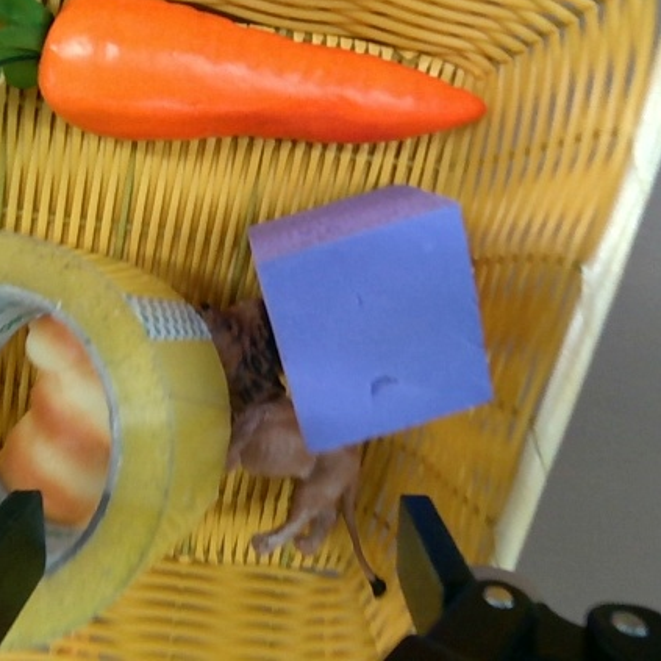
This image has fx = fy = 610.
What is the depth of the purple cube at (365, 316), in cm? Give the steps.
Actual span ≈ 5.8 cm
Edge pixels: (277, 342), (475, 285)
Apparent span = √((475 − 277)² + (342 − 285)²) = 206 px
Distance from the camera = focal length × actual span / apparent span = 610 × 5.8 / 206 = 17.2 cm
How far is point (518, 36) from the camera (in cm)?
19.3
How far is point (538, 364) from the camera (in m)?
0.182
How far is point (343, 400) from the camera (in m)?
0.177
